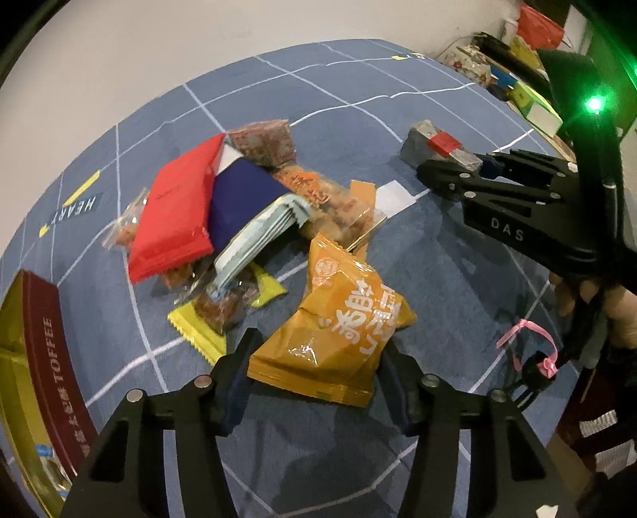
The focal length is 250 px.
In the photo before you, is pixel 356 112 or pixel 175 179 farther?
pixel 356 112

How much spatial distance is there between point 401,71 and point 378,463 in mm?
451

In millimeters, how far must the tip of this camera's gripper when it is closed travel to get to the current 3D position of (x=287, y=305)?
23

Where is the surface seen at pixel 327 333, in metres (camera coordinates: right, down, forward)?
(0.004, 0.025, 0.096)

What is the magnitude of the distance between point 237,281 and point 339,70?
322 mm

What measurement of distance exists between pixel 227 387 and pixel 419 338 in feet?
0.349

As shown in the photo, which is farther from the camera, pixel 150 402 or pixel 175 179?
pixel 175 179

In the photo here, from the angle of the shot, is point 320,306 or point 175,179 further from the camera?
point 175,179

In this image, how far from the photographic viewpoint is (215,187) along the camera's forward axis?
13.5 centimetres

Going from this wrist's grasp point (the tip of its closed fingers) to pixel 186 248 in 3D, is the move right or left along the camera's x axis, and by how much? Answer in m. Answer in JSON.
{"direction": "left", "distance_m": 0.064}

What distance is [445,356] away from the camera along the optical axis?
12.5 cm

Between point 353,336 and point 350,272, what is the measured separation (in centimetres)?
2.7

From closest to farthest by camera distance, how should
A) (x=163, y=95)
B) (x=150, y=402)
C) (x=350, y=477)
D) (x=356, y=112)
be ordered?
(x=150, y=402)
(x=350, y=477)
(x=356, y=112)
(x=163, y=95)

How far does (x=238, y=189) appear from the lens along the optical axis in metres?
0.128

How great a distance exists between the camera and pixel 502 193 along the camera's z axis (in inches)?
4.09

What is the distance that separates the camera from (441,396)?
0.210 ft

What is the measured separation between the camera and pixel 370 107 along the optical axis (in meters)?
0.214

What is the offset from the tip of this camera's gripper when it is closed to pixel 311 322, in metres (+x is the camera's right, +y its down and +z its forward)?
(-0.002, -0.014, -0.033)

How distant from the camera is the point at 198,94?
24.1 centimetres

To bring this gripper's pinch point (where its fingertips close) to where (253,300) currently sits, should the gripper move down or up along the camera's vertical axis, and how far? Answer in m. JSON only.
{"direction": "up", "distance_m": 0.019}

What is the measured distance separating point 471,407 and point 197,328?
128 mm

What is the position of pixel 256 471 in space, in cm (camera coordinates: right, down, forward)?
(-3.4, 11.1, 9.9)

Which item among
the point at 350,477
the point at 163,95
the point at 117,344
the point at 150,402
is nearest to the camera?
the point at 150,402

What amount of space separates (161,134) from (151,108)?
0.107m

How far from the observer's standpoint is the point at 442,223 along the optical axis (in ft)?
0.522

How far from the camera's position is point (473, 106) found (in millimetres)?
238

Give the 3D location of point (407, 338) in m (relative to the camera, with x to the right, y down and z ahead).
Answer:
(0.051, 0.039, 0.130)
